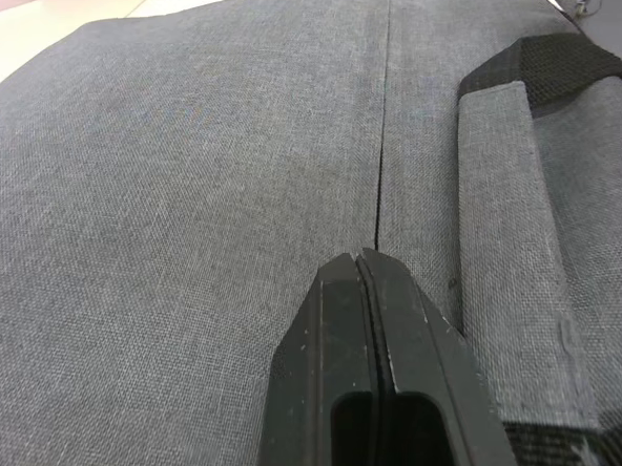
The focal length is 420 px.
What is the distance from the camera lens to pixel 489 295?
8.3cm

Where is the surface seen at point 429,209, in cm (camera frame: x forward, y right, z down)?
(10.7, 3.1, -0.6)

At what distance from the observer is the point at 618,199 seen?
0.302 feet

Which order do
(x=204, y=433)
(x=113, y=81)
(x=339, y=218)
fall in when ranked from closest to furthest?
1. (x=204, y=433)
2. (x=339, y=218)
3. (x=113, y=81)

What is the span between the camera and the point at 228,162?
0.117 meters

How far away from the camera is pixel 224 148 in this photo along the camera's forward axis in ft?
0.397

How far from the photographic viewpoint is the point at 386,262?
3.15 inches

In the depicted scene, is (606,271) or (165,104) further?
(165,104)

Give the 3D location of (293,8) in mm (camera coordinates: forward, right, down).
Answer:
(182, -8, -100)

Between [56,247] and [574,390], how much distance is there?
115 mm

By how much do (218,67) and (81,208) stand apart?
0.233 ft

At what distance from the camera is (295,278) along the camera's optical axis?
9.9 centimetres

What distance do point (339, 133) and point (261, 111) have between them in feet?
0.085

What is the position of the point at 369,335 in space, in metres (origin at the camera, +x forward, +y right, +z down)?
(0.065, 0.009, 0.016)

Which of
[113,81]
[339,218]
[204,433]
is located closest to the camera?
[204,433]

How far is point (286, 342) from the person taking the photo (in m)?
0.068

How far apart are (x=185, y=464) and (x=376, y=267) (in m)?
0.051

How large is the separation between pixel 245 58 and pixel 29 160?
7.9cm

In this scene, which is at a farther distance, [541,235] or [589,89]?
[589,89]

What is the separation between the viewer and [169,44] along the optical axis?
168 mm

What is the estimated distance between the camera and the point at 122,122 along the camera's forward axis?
0.438 feet

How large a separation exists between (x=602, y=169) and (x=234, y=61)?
0.400 ft
